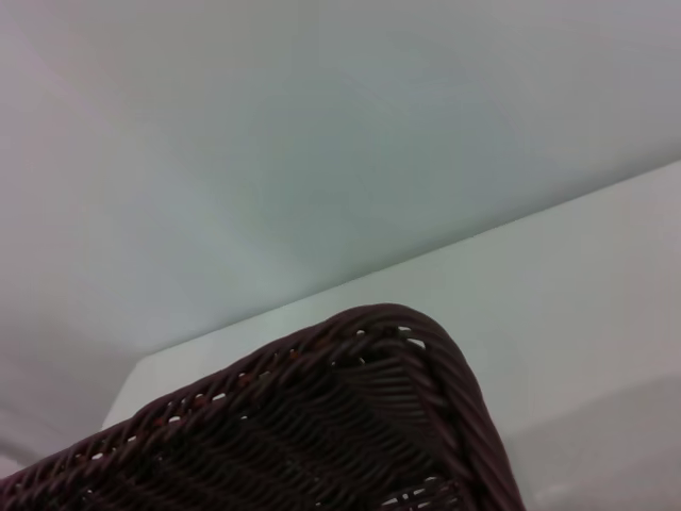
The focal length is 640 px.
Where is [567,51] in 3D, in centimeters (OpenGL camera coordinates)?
(14.0, 13.1, -41.3)

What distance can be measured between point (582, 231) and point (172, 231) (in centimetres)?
32.7

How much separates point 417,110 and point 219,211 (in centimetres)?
18.5

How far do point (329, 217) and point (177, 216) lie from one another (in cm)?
12.6

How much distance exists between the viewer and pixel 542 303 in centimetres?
42.1

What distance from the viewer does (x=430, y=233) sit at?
545 mm

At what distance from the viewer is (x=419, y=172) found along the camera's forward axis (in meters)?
0.489

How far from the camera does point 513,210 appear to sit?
510 mm

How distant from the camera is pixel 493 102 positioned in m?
0.435

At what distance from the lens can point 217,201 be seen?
0.517 m

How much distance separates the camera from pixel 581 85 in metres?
0.427

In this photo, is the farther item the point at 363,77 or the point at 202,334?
the point at 202,334

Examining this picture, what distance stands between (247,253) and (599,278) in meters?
0.293

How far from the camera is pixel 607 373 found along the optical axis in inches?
14.10

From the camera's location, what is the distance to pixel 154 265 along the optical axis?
1.914 ft

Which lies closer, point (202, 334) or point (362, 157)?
point (362, 157)

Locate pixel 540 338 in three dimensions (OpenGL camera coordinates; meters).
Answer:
(0.120, -0.050, -0.403)

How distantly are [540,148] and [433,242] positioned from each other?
129 millimetres

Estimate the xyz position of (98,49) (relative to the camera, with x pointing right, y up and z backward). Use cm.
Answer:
(-16.3, 13.6, -42.5)

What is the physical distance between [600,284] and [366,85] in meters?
0.197
